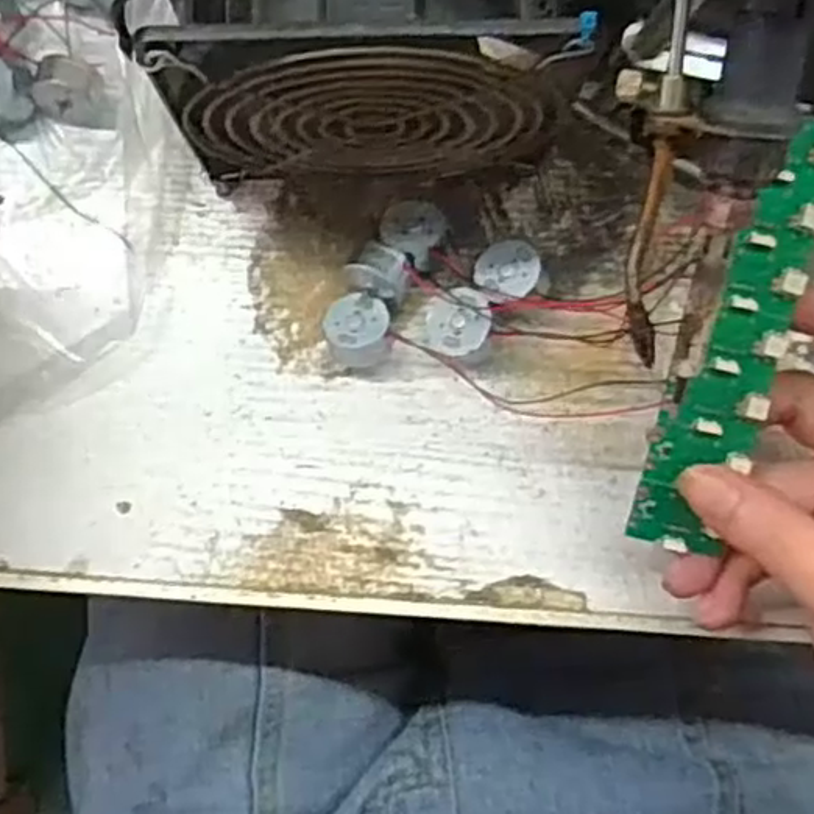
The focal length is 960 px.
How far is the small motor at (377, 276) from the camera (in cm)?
34.0
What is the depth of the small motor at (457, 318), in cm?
33.9
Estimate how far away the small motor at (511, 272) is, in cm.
34.1
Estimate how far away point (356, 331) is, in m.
0.33
